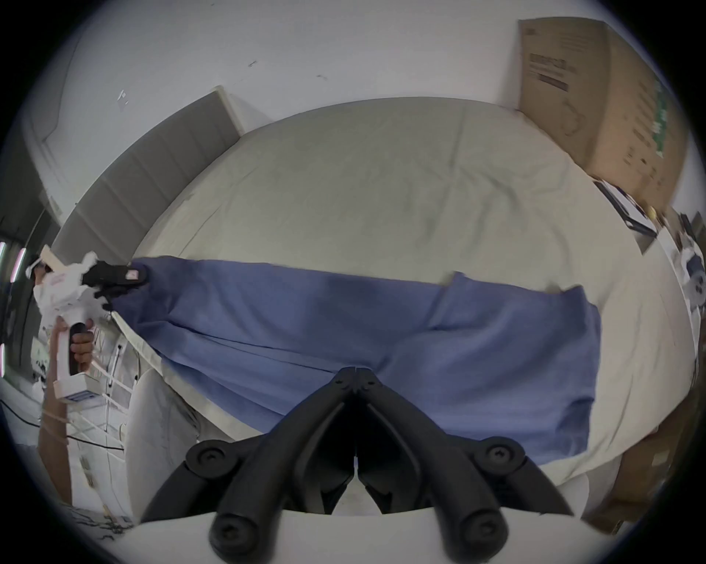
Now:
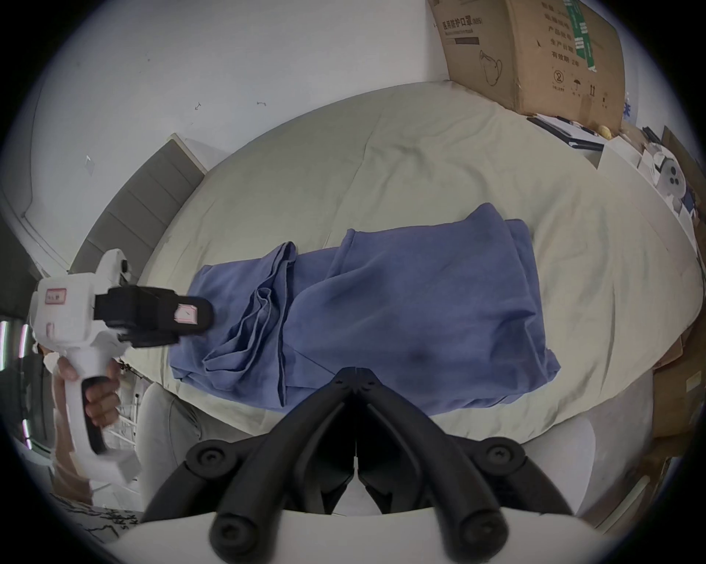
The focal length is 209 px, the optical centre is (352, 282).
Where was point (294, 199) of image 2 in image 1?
[369, 200]
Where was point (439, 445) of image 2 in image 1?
on the gripper
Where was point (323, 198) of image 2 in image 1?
[409, 212]
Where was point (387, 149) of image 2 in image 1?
[477, 176]
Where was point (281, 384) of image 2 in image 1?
hidden
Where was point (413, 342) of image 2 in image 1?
[512, 416]
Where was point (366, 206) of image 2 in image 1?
[462, 241]
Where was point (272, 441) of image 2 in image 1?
on the gripper
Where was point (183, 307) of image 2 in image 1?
moved
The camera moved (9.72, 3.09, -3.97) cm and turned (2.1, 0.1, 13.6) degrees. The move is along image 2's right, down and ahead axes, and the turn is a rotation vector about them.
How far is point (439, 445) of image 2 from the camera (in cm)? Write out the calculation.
Match in image 1: it moves with the camera, so can't triangulate
Depth ≈ 4.8 cm
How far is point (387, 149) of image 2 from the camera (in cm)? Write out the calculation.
Match in image 1: (477, 176)
Lens distortion: too large to triangulate
Depth ≈ 32.4 cm
